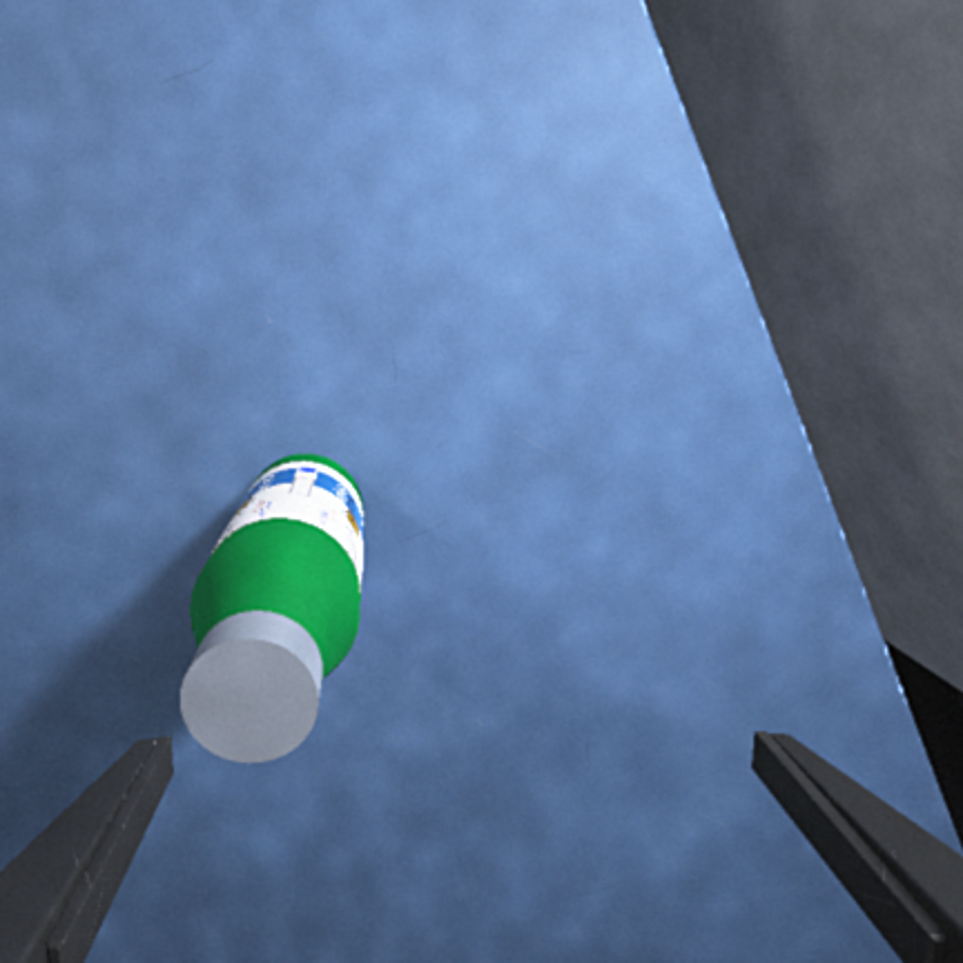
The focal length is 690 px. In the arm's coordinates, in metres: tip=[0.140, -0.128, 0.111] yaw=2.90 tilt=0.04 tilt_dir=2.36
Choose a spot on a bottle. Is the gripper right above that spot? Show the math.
Bottle: at (275, 609)
Going straight down, the gripper lands at: (404, 468)
Offset right in the image ~ -0.037 m
Offset up in the image ~ -0.003 m
Image right, in the arm's axes = (cos(yaw), sin(yaw)) = (cos(2.90), sin(2.90)) = (-0.971, 0.239)
Image up, in the arm's axes = (-sin(yaw), cos(yaw)) = (-0.239, -0.971)
Move = offset right * image right + offset up * image up = -0.037 * (-0.971, 0.239) + (-0.003) * (-0.239, -0.971) = (0.037, -0.006) m
Target = tip + move = (0.140, -0.128) + (0.037, -0.006) = (0.177, -0.134) m
Length of the move = sqrt(0.037**2 + (-0.006)**2) = 0.037 m
Lined up (within 0.02 m)? 0.037 >= 0.02, so no
